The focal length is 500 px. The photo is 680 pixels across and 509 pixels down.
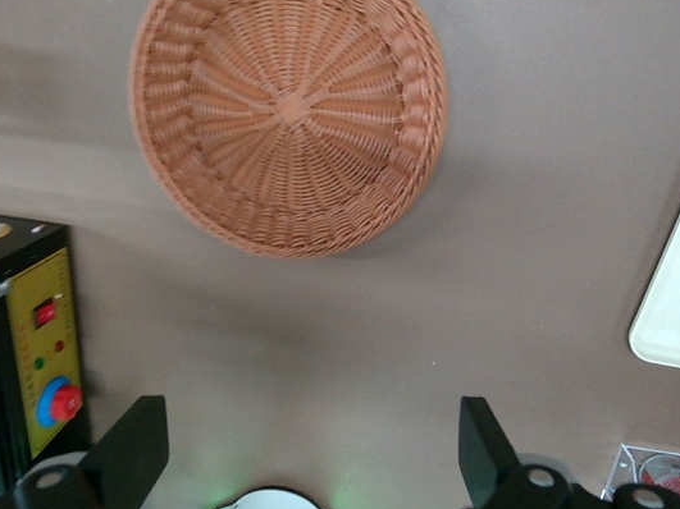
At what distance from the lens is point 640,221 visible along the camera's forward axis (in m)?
0.506

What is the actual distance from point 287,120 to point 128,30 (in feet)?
0.599

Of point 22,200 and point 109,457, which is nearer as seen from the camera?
point 109,457

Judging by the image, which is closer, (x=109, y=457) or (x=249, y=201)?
(x=109, y=457)

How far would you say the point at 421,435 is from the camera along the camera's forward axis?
64.4cm

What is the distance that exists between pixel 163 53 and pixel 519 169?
36.6cm

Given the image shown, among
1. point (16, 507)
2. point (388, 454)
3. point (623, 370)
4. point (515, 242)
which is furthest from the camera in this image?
point (388, 454)

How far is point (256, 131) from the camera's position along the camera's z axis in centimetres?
51.0

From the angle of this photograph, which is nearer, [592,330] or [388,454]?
[592,330]

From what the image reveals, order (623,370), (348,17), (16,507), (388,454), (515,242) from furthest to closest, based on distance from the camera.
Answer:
1. (388,454)
2. (623,370)
3. (515,242)
4. (348,17)
5. (16,507)

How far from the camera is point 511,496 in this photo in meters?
0.099

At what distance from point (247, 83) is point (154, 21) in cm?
9.8

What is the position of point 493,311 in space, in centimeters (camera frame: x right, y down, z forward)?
(17.6, 6.5, 56.5)

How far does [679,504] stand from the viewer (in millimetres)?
94

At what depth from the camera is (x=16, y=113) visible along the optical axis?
545 mm

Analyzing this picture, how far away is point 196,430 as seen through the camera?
0.685 metres

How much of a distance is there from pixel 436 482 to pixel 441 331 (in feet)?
0.770

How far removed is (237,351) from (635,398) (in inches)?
19.19

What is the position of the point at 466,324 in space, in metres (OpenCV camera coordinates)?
(0.148, 0.081, 0.575)

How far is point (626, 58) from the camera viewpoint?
1.478ft

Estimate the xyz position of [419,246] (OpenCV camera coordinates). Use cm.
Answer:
(8.8, -0.9, 54.5)

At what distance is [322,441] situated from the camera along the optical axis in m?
0.667

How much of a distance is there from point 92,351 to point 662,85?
0.717 metres
